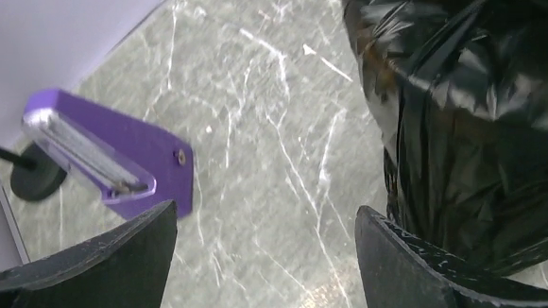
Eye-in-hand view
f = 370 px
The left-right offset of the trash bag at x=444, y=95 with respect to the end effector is 0.078 m to the right.
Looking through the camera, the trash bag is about 0.164 m away.
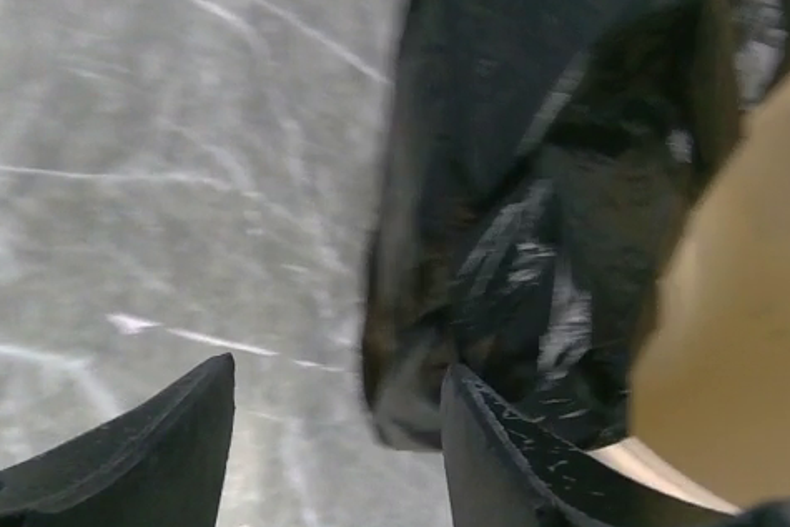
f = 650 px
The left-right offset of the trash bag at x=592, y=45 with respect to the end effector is 0.053 m to the right.
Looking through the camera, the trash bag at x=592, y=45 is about 0.135 m away.
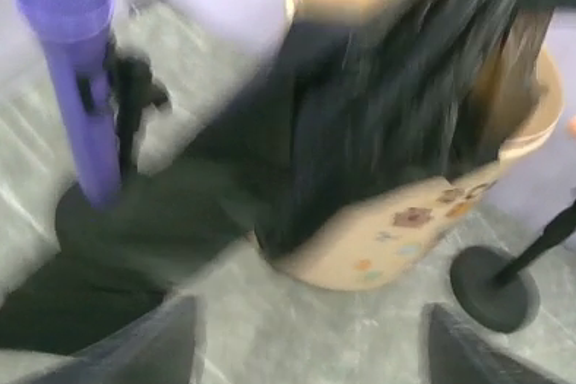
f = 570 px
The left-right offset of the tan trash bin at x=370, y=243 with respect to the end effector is 0.033 m to the right.
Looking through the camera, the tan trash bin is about 0.484 m away.
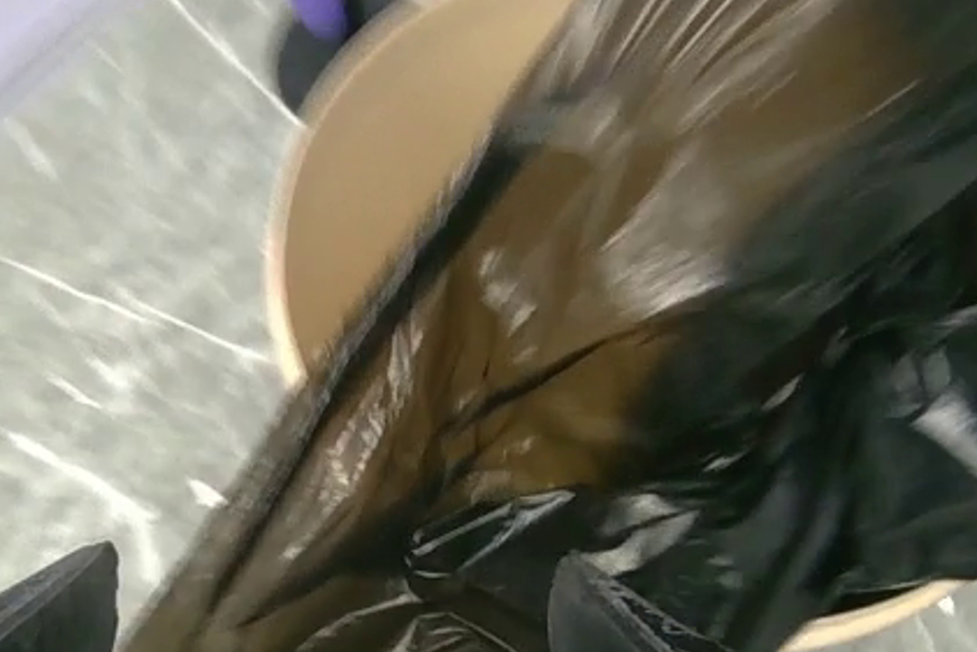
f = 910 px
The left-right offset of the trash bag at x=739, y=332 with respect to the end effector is 0.068 m to the right.
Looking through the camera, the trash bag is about 0.154 m away.
